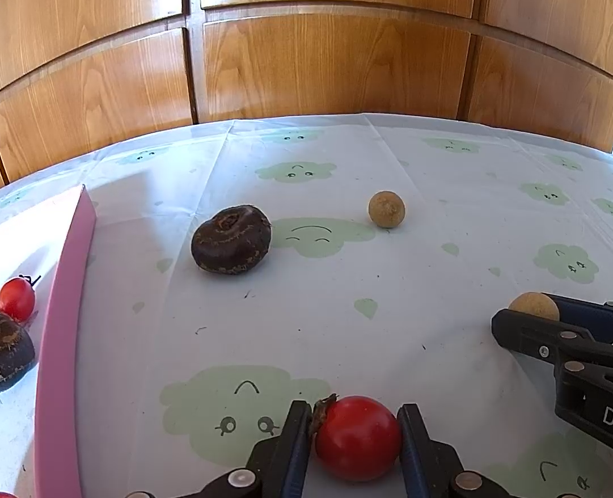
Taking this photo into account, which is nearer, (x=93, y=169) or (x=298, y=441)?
(x=298, y=441)

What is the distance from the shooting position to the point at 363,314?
0.159 m

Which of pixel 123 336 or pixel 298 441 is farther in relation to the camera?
pixel 123 336

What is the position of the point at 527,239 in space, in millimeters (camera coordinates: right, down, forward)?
(158, -14, 216)

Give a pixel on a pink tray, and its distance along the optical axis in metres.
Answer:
(65,380), 0.113 metres

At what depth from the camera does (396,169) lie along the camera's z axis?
29.6 cm

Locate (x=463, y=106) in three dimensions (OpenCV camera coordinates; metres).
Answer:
(0.227, -0.230, 0.466)

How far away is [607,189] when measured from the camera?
12.81 inches

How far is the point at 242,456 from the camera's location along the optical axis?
0.339 feet

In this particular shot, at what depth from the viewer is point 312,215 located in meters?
0.234

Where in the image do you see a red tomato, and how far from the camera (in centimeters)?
(358,438), 8.9 centimeters

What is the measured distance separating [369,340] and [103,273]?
0.163m

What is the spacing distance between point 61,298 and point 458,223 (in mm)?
245

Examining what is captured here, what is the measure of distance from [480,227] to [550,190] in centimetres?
15.1

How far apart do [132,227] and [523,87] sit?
0.560 m

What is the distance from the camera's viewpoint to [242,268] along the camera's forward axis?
0.178m

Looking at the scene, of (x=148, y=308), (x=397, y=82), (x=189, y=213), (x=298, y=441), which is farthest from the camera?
(x=397, y=82)

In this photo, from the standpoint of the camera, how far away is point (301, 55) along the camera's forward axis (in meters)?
0.417

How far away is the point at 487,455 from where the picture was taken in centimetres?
9.6
